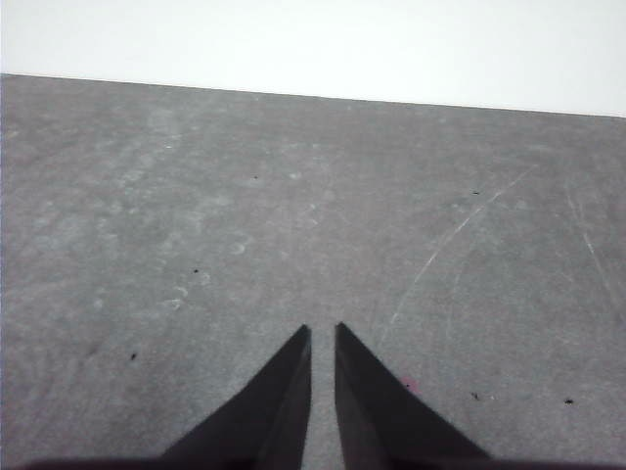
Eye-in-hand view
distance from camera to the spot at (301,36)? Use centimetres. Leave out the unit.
63.0
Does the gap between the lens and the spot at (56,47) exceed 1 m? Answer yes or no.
no
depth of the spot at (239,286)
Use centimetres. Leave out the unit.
31.7
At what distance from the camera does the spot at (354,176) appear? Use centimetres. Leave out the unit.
47.6
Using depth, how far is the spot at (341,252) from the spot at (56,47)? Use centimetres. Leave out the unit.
60.6
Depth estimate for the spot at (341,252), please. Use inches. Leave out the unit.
14.1
